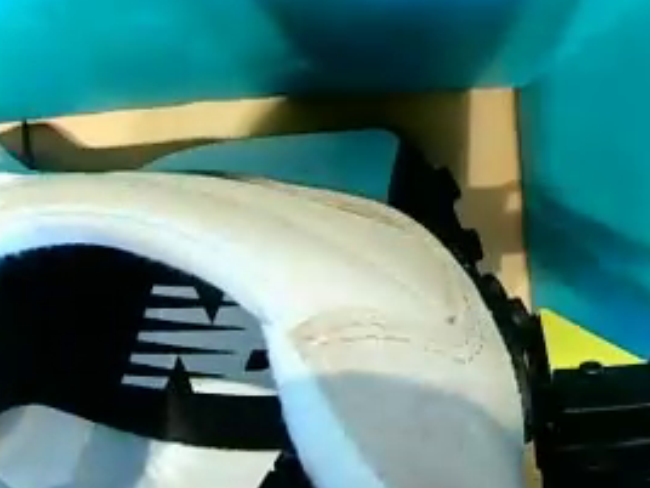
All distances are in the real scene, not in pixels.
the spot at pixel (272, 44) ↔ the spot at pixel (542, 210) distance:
0.11 metres
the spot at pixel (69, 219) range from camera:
0.09 metres
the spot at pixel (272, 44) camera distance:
0.12 metres
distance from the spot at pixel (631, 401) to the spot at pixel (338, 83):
0.13 metres
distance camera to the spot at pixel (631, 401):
0.07 metres
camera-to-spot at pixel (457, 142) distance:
0.18 metres
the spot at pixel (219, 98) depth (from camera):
0.18 metres
